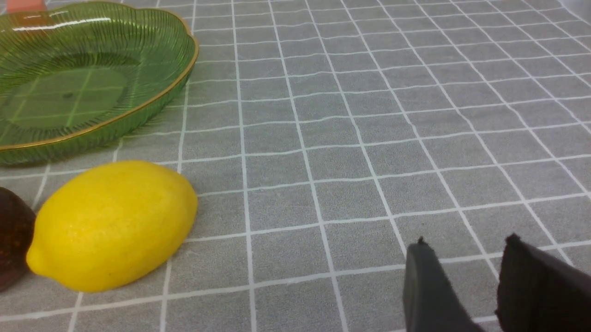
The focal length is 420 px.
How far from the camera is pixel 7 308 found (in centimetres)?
23.1

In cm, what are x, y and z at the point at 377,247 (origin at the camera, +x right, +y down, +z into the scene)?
(4.6, 4.6, 26.2)

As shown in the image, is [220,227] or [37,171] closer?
[220,227]

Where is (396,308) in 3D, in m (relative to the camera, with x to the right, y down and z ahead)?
(0.051, 0.074, 0.231)

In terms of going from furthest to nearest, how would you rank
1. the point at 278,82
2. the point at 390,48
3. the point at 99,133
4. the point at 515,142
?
the point at 390,48
the point at 278,82
the point at 515,142
the point at 99,133

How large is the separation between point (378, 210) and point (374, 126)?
0.10 metres

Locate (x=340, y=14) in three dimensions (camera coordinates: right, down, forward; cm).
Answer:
(4.5, -20.1, 52.9)

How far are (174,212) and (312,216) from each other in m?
0.09

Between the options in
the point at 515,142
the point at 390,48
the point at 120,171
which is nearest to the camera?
the point at 120,171

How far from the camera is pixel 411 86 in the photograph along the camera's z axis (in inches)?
15.85

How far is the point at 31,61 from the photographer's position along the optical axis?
42.3 cm

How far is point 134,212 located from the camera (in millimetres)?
219

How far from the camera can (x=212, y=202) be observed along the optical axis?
290 millimetres

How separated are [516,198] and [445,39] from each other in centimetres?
25.1

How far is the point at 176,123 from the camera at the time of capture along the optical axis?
35.6cm

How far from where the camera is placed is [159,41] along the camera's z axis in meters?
0.43

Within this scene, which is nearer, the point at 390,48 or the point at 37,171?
the point at 37,171

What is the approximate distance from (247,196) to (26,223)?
0.13m

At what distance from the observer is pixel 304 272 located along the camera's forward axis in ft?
0.81

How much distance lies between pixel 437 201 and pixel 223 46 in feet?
0.97

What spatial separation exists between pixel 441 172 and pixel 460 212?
4.0 cm

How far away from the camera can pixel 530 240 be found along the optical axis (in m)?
0.27

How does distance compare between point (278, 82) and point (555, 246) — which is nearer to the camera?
point (555, 246)
